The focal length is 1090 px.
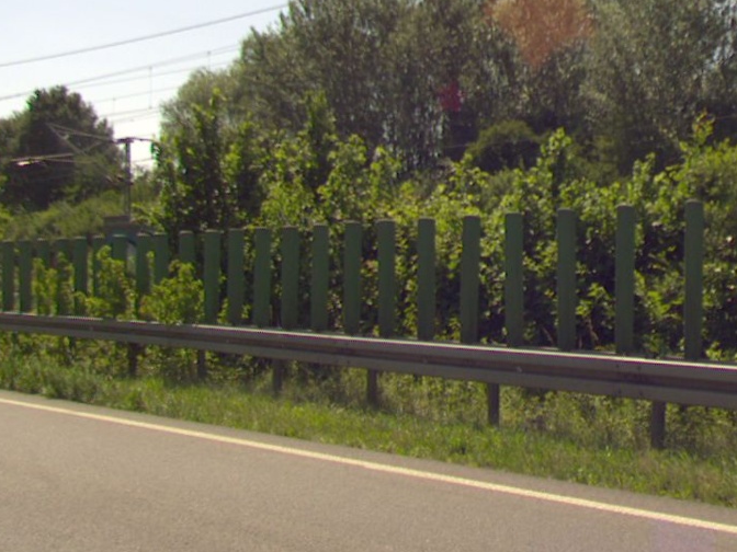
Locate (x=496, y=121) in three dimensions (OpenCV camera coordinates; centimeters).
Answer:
(640, -748, 5358)

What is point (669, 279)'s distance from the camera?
12.0 m

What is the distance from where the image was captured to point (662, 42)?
44.2 meters

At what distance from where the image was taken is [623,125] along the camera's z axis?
148 ft

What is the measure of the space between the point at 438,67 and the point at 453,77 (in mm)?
2189

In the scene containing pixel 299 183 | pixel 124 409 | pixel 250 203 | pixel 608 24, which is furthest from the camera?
pixel 608 24

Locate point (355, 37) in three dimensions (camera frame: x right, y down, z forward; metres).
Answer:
(-0.59, -12.65, 59.64)

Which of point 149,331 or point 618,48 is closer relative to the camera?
point 149,331

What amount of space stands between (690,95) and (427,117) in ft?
53.4

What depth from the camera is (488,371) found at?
956cm

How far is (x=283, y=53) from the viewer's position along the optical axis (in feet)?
215

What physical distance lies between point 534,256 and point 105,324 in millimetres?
6433

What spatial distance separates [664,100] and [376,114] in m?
21.4

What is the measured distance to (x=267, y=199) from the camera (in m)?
19.4

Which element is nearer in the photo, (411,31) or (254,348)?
(254,348)

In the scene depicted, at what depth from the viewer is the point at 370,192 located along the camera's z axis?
1759cm

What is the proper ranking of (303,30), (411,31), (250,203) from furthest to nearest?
(303,30)
(411,31)
(250,203)

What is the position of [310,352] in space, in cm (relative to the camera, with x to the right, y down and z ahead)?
(-60, 81, 1214)

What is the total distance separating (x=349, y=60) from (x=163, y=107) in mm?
21064

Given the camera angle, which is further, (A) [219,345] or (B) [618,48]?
(B) [618,48]

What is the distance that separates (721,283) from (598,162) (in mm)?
36899

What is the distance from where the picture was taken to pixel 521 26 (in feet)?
173

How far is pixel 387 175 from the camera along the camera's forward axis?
17.2 metres
